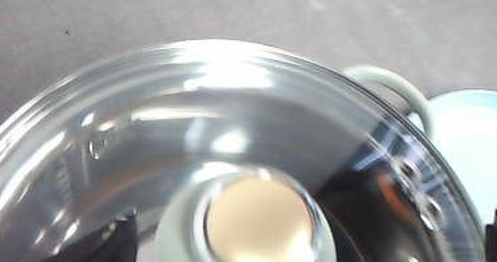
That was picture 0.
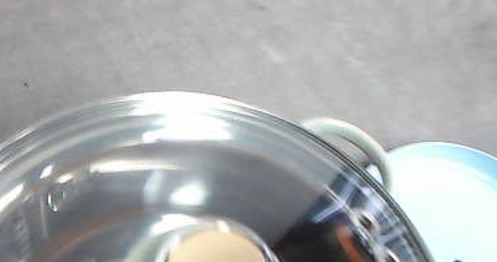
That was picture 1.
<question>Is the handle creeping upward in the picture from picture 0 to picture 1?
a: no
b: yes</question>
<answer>a</answer>
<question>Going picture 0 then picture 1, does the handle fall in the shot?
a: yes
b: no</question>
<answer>a</answer>
